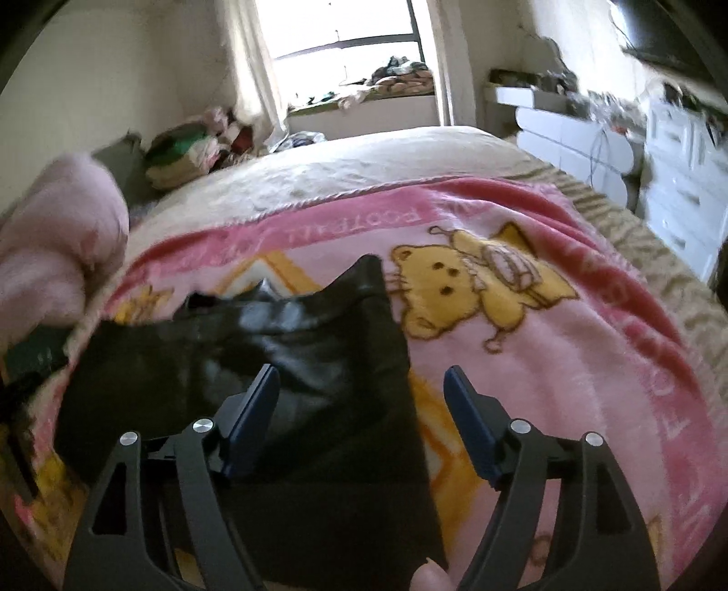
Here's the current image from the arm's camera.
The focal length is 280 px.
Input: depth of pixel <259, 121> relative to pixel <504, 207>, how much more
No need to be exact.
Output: approx. 162 cm
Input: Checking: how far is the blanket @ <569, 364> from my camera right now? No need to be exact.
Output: approx. 19 cm
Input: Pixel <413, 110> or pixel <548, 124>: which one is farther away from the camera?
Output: pixel <413, 110>
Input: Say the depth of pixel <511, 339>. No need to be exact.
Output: approx. 23 cm
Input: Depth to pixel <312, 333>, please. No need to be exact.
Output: approx. 22 cm
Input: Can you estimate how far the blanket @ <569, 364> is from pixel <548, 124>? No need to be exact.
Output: approx. 182 cm
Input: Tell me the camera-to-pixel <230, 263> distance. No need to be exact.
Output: approx. 45 cm
